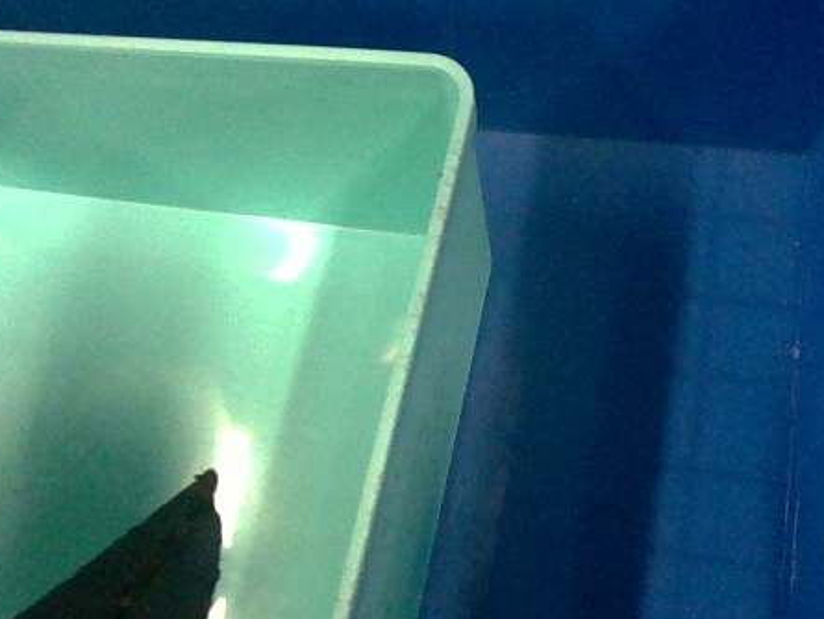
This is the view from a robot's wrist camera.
gripper advance to level with the box: 8.0 in
hand lateral shift for the box: left by 5.3 in
